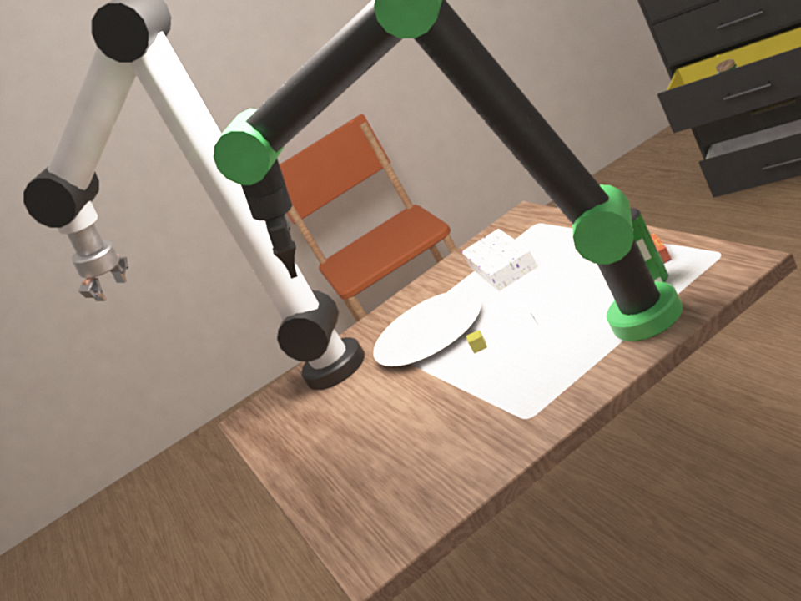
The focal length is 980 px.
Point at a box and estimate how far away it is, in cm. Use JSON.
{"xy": [500, 260], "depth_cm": 191.9}
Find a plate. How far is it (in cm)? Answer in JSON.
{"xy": [427, 328], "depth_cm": 191.4}
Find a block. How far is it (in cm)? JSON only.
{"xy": [476, 341], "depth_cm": 173.0}
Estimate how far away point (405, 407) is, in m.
1.70
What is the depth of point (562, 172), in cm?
141.7
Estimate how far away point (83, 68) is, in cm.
358.6
